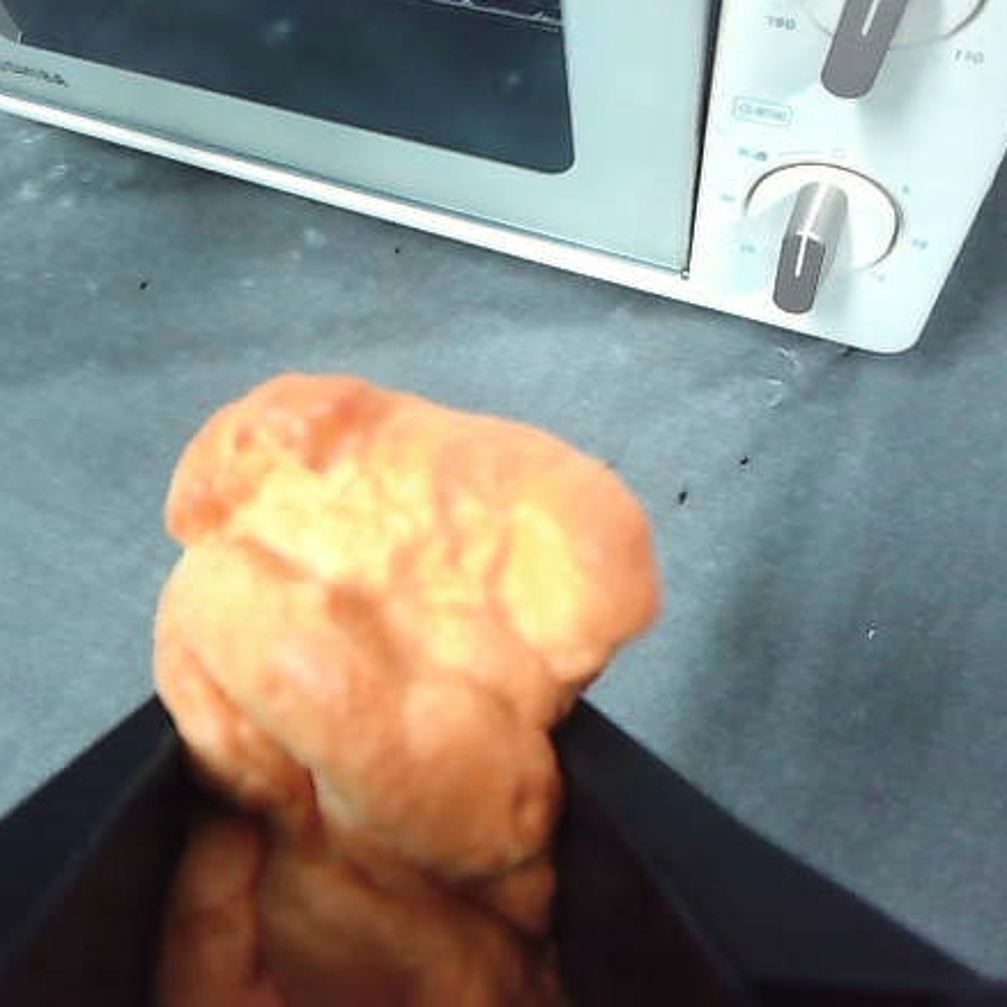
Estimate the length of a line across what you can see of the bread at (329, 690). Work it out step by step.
Actual size ≈ 4.2 cm
Opposite edges: (157, 690), (582, 690)
Size in pixels = 582 − 157 = 425 px
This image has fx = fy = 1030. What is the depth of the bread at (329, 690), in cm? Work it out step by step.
Distance from the camera = focal length × actual size ÷ size in pixels = 1030 × 4.2 ÷ 425 = 10.2 cm
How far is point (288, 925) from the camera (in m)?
0.09
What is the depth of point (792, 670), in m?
0.29
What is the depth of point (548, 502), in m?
0.10
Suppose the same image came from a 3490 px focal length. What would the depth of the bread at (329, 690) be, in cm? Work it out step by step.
Distance from the camera = focal length × actual size ÷ size in pixels = 3490 × 4.2 ÷ 425 = 34.5 cm
